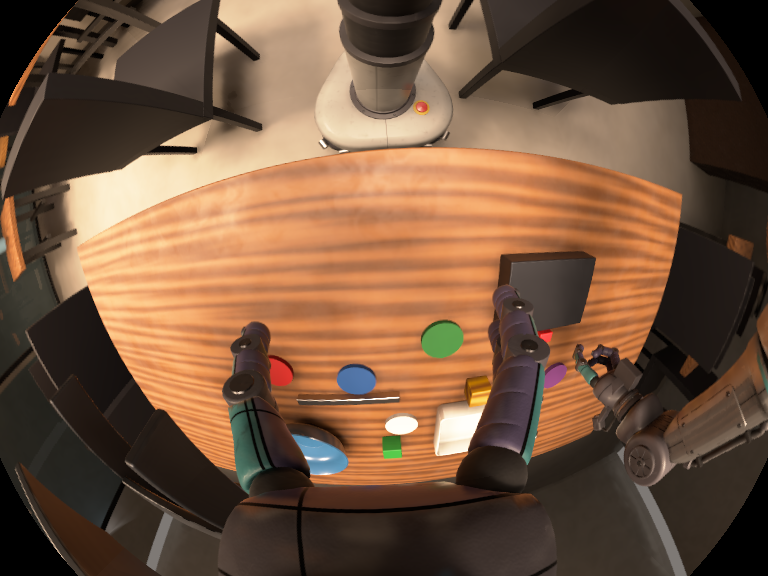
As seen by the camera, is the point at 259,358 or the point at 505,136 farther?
the point at 505,136

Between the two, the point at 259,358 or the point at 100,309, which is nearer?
the point at 259,358

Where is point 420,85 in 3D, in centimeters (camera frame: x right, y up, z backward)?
(10.4, 57.8, -55.6)

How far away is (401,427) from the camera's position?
39.2 centimetres

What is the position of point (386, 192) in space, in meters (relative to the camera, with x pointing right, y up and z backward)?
(0.003, 0.097, -0.245)

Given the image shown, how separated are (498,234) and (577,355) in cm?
18.4

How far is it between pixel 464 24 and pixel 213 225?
48.00 inches

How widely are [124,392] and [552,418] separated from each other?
50.31 inches

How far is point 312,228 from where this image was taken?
25.8 centimetres

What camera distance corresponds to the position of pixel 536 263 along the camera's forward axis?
0.815 ft

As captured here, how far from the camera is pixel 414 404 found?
37.7cm

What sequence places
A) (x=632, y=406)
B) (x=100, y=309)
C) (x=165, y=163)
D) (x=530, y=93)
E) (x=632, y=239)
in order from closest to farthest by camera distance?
(x=632, y=406) < (x=632, y=239) < (x=100, y=309) < (x=530, y=93) < (x=165, y=163)

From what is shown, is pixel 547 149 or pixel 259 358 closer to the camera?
pixel 259 358

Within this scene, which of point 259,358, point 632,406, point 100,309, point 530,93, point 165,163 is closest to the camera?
point 259,358

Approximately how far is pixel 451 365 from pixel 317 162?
0.31 m

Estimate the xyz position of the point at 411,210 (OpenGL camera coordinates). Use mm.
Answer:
(29, 80, -253)

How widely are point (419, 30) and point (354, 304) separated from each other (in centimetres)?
37.8

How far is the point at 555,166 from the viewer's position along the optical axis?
0.23 metres

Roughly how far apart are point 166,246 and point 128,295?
0.17 m

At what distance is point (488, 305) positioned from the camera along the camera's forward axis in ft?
0.99

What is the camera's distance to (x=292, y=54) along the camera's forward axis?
66.3 cm

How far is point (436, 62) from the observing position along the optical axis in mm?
702

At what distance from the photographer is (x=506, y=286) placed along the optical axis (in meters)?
0.09
